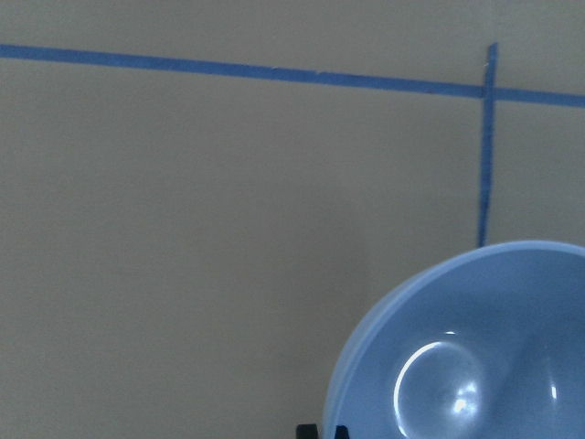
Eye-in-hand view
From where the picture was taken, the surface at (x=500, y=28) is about 333 mm away.
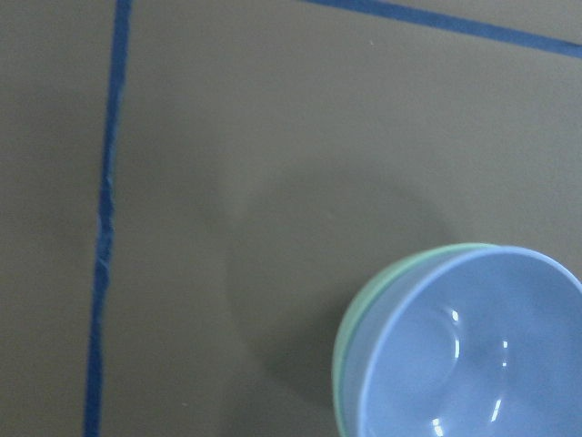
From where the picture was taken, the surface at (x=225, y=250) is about 269 mm away.
